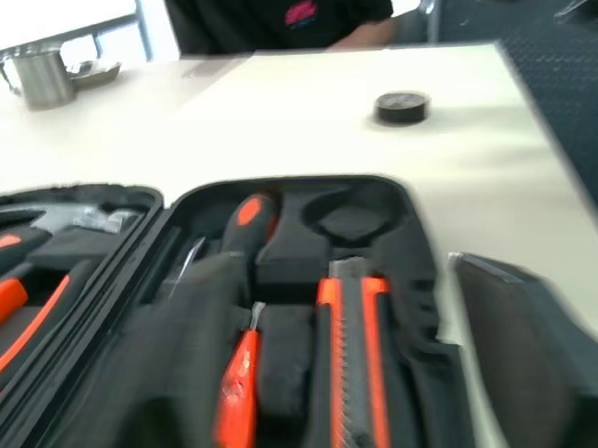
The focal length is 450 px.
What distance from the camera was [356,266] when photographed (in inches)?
8.47

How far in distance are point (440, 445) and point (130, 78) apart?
2.456 feet

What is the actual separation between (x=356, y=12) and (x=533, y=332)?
0.999 metres

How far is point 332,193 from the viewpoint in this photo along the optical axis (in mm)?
271

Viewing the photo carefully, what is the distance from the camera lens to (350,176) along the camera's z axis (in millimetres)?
271

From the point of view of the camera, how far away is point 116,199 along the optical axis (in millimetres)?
290

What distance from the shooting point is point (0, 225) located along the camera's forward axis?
28.4 centimetres

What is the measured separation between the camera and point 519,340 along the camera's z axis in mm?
72

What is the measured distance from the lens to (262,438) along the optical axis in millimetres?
152

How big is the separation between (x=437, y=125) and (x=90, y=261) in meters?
0.319

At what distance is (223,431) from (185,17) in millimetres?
952

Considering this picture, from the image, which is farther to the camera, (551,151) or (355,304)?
(551,151)

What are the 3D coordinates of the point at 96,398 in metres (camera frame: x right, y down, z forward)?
(-0.032, 0.027, 0.069)

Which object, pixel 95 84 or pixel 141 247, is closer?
pixel 141 247

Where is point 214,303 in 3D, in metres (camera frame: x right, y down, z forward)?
(-0.015, 0.015, 0.082)

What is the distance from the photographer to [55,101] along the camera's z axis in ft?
2.061

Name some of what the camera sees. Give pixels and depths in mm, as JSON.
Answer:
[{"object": "slim orange driver", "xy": [237, 399], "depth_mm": 153}, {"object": "utility knife", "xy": [352, 391], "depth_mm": 155}, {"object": "black-and-orange screwdriver", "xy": [249, 220], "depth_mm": 249}]

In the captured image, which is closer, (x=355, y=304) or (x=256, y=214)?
(x=355, y=304)
